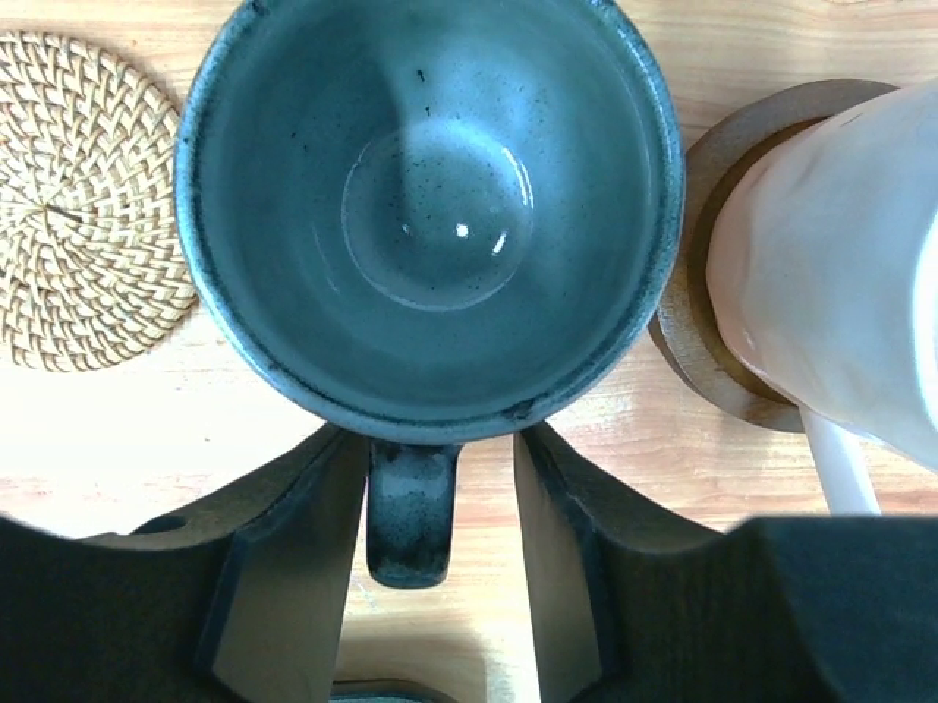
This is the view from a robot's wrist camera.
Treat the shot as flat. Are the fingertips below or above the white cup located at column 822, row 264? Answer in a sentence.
The fingertips appear below the white cup located at column 822, row 264 in the shot.
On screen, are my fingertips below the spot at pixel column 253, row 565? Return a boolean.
False.
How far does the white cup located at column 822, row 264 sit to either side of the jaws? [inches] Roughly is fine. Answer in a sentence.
In the left-right direction, the white cup located at column 822, row 264 is displaced from the claw by 3 in right.
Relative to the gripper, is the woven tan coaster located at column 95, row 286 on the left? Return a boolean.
true
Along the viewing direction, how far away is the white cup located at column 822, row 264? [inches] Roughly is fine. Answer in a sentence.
In camera coordinates, the white cup located at column 822, row 264 has a depth of 4 in.
